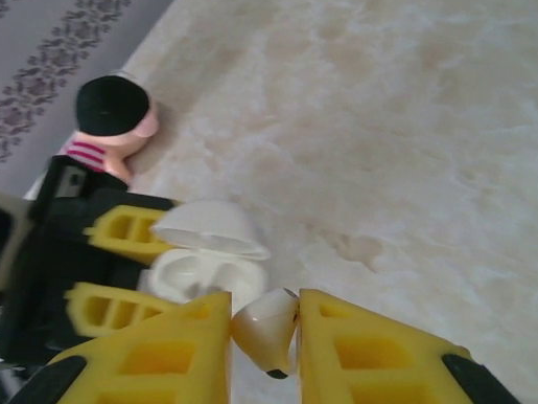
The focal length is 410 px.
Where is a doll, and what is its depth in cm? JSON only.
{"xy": [116, 111], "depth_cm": 50.0}
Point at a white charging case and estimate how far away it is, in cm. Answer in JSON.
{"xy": [220, 254], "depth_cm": 15.8}
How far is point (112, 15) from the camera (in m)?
0.709
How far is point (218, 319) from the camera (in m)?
0.076
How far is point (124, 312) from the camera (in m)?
0.163
